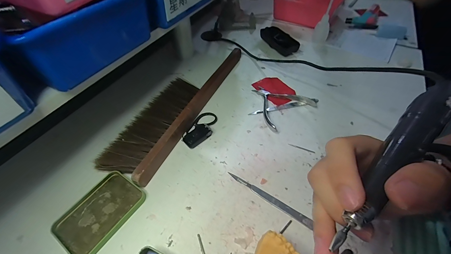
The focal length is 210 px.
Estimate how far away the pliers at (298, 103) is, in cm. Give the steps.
Edges: (251, 90), (318, 101)
Actual span across the view ≈ 12.6 cm
Span in pixels = √((318 − 251)² + (101 − 90)²) = 68 px
Distance from the camera = focal length × actual span ÷ span in pixels = 210 × 12.6 ÷ 68 = 38.9 cm
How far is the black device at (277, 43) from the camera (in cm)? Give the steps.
Edges: (262, 28), (296, 52)
Actual span across the view ≈ 10.1 cm
Span in pixels = √((296 − 262)² + (52 − 28)²) = 42 px
Distance from the camera = focal length × actual span ÷ span in pixels = 210 × 10.1 ÷ 42 = 50.5 cm
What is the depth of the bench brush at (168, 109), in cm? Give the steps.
Edges: (234, 48), (122, 173)
Actual span across the view ≈ 31.7 cm
Span in pixels = √((234 − 122)² + (173 − 48)²) = 168 px
Distance from the camera = focal length × actual span ÷ span in pixels = 210 × 31.7 ÷ 168 = 39.6 cm
